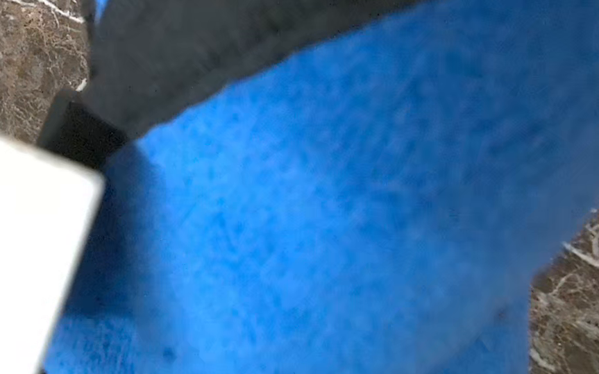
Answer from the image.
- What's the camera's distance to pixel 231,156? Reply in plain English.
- The depth is 6.2 cm.
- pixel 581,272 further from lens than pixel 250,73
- yes
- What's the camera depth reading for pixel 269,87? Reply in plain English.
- Somewhere near 5.8 cm.
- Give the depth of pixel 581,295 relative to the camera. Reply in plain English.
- It's roughly 33.6 cm from the lens.
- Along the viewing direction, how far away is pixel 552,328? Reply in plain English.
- Close to 33.0 cm.
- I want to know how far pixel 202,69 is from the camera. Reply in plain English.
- It's about 6.0 cm away.
